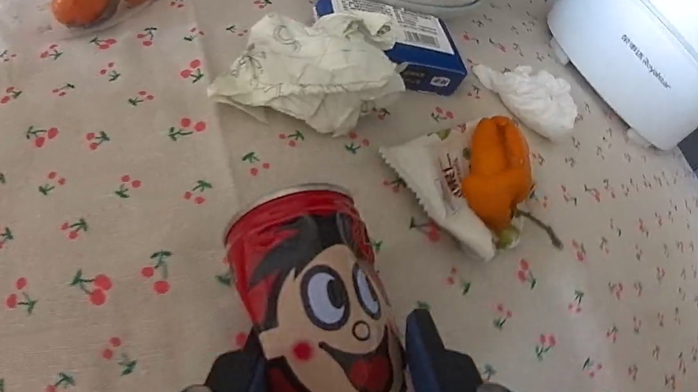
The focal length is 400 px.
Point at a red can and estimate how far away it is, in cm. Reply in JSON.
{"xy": [324, 331], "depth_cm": 10.1}
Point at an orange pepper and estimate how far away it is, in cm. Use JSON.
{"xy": [498, 174], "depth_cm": 18.2}
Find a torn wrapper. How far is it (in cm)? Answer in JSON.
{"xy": [435, 191], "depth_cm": 19.3}
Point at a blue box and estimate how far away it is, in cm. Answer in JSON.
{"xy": [411, 34], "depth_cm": 23.0}
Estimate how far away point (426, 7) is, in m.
0.241
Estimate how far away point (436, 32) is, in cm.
24.0
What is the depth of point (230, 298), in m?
0.149
